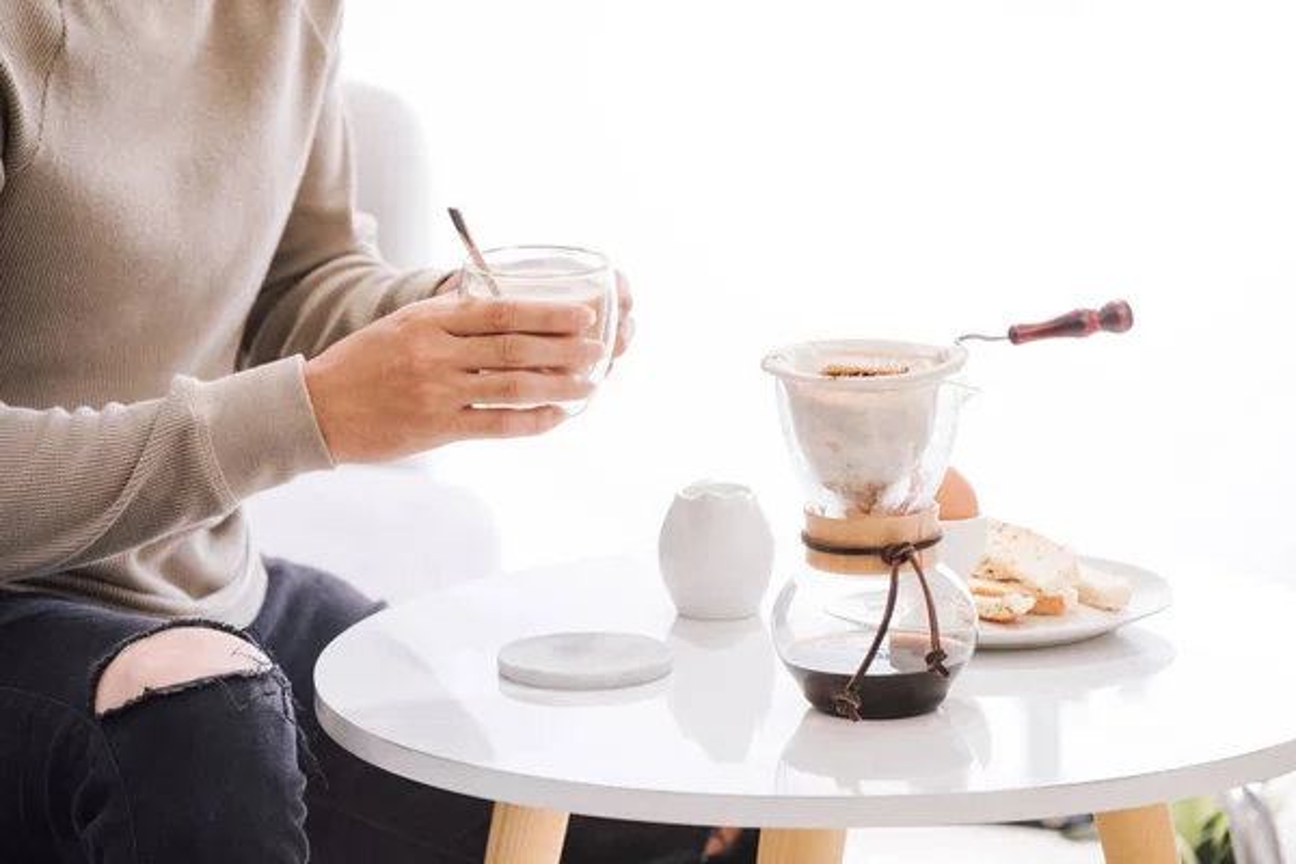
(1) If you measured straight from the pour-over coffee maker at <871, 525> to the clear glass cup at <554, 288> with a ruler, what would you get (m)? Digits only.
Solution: 0.23
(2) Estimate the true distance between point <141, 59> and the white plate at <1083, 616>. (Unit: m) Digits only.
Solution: 0.68
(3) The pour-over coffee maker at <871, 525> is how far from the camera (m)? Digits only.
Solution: 1.42
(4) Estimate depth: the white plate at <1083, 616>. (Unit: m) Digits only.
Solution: 1.58
